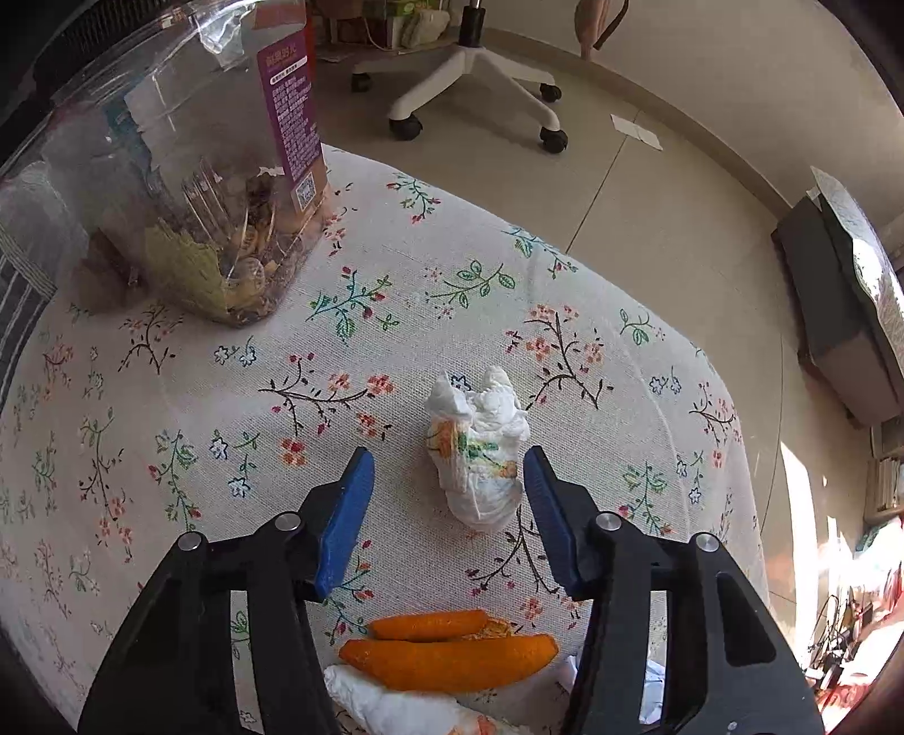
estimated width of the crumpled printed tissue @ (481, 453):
3.2 cm.
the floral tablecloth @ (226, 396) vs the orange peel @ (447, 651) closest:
The orange peel.
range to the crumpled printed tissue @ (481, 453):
11.2 cm.
